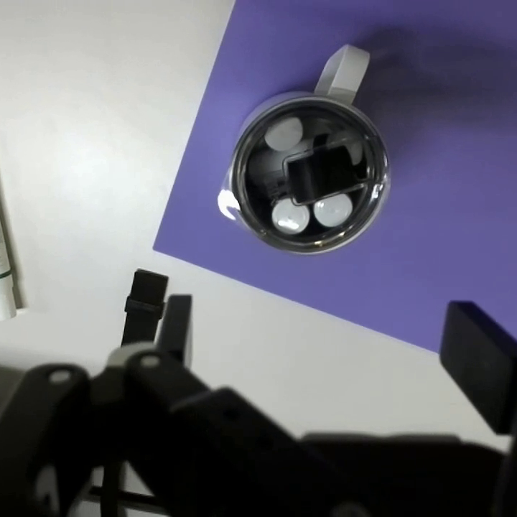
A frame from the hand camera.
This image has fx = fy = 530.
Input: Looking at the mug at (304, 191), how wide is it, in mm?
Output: It measures about 81 mm.
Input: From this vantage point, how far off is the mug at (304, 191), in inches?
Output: The depth is 11.5 in.
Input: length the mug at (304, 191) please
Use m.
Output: close to 0.115 m
